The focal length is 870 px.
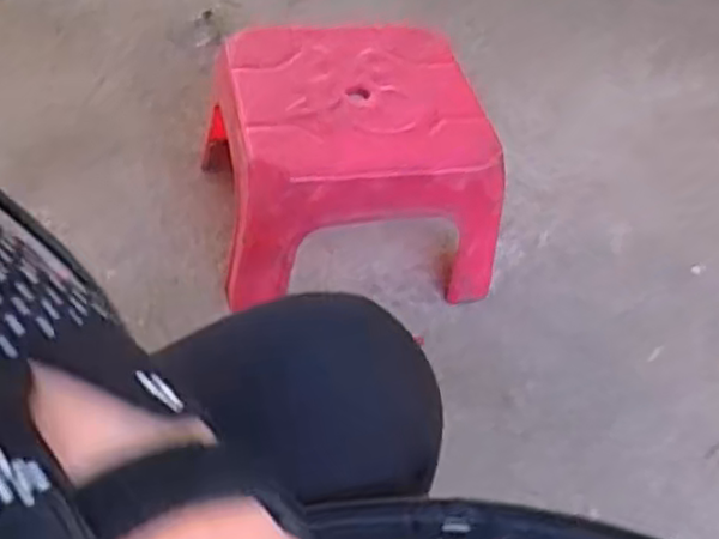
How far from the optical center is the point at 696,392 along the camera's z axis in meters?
0.96

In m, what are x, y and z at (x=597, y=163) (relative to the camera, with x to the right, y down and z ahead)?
(0.325, -0.145, 1.200)

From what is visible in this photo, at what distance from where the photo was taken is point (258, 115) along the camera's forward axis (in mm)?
893

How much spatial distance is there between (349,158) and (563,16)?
0.81m

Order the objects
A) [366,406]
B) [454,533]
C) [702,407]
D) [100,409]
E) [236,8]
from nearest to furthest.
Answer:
1. [100,409]
2. [454,533]
3. [366,406]
4. [702,407]
5. [236,8]

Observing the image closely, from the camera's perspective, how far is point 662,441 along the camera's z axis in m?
0.92

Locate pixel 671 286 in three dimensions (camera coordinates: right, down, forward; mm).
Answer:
(377, 21, 1066)

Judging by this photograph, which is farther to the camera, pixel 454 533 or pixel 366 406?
pixel 366 406

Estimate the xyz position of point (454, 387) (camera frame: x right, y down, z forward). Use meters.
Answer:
(0.102, 0.127, 0.936)

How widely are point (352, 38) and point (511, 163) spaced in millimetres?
294

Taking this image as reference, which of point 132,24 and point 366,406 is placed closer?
point 366,406

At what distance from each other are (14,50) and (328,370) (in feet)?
4.30

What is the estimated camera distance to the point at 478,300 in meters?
1.02

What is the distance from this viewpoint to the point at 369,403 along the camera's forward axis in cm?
36.1

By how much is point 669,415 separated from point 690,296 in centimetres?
18.4

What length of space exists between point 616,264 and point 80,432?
0.97 m

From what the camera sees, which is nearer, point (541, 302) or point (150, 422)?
point (150, 422)

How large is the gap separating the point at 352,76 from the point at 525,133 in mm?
360

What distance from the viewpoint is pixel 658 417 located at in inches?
36.96

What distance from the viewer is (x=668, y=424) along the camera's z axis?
0.93 meters

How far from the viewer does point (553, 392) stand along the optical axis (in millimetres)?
948

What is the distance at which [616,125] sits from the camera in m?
1.29

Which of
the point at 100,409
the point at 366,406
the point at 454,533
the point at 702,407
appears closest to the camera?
the point at 100,409
